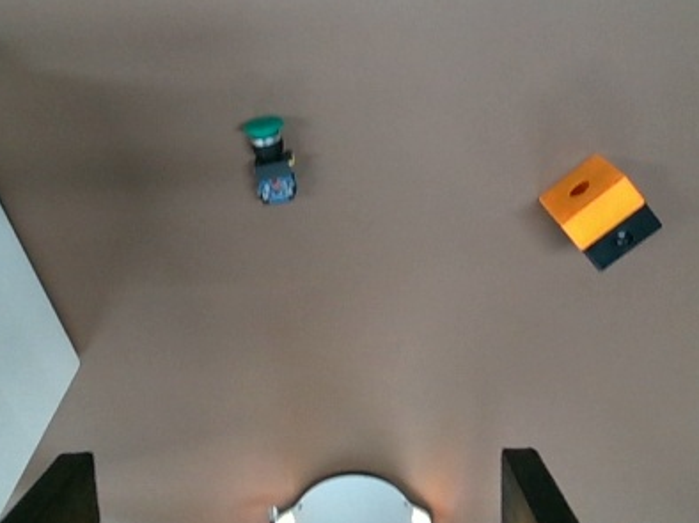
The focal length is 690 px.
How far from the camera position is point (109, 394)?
77.4cm

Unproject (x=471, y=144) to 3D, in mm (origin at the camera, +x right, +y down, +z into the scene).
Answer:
(118, -115, 665)

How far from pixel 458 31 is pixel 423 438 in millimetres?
464

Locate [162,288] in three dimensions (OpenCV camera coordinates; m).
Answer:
(-0.196, 0.027, 0.719)

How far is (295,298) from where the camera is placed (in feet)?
2.398

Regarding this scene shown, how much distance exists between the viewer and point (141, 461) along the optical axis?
81.7 cm

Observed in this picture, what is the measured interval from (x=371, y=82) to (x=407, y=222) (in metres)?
0.148

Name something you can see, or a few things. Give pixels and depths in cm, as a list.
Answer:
- green button (268, 153): 63.6 cm

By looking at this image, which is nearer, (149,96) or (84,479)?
(84,479)

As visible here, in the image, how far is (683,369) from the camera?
0.790 meters

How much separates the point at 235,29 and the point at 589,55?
0.330m

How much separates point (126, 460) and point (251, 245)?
31.6cm

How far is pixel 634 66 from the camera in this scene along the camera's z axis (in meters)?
0.636

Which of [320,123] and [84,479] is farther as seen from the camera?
[320,123]

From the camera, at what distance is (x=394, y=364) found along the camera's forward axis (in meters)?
0.771

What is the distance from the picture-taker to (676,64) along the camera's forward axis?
63.7 centimetres

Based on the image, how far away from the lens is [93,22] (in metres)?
0.600

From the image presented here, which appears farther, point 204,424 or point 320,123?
point 204,424
